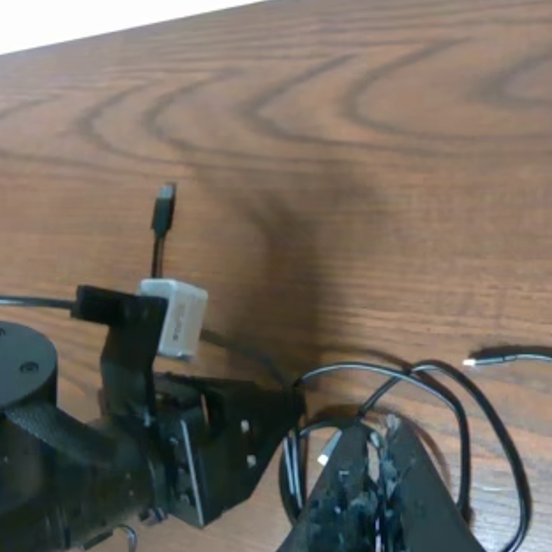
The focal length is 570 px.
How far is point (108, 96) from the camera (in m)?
0.552
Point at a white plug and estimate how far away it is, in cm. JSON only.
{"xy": [187, 297], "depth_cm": 32.3}
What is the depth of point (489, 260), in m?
0.369
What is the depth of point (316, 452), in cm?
39.4
